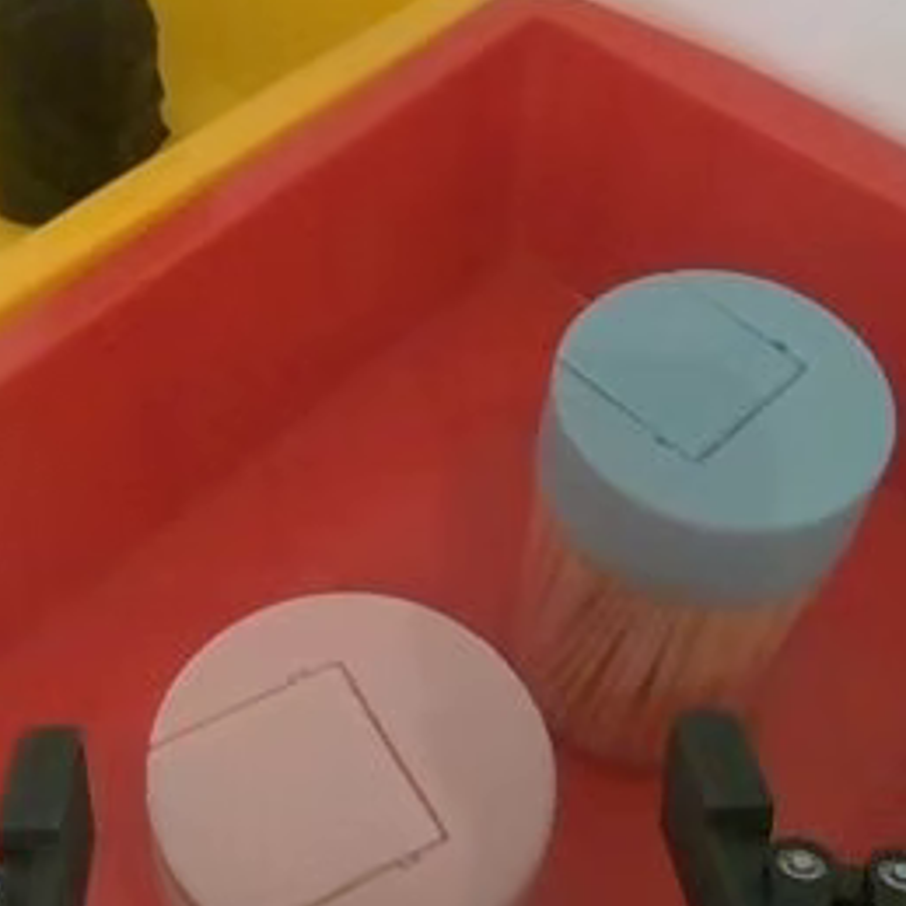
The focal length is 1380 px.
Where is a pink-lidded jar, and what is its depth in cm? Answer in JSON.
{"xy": [348, 792], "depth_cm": 16.2}
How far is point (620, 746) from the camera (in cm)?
24.1
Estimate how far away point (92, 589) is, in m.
0.27
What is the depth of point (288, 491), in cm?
28.6
